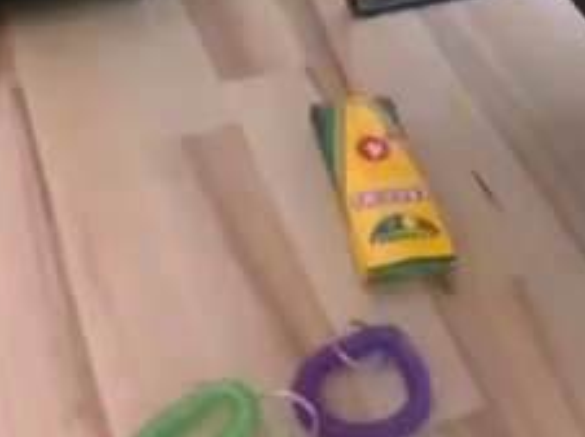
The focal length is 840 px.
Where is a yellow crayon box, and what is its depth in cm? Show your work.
Location: (394, 221)
Endpoints: (341, 200), (420, 175)
Size in pixels = √((420 − 341)² + (200 − 175)²) = 83 px
Real size ≈ 3.6 cm
Distance = focal length × real size ÷ size in pixels = 840 × 3.6 ÷ 83 = 36.4 cm
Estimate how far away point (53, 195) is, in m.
0.371
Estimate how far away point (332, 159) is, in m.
0.371
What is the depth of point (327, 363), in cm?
31.8
